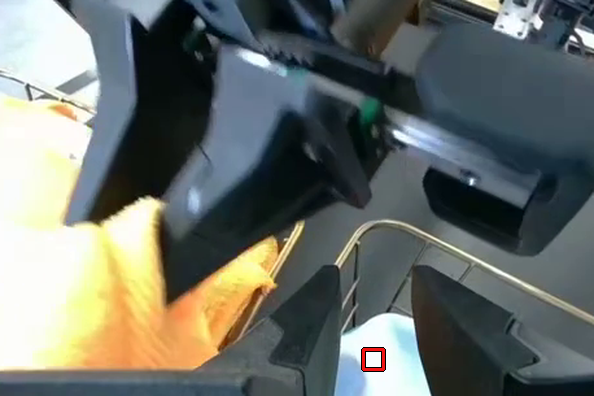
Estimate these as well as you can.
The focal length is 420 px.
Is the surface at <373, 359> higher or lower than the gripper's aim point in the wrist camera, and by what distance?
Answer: down by 3in
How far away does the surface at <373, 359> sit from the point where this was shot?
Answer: ~8in
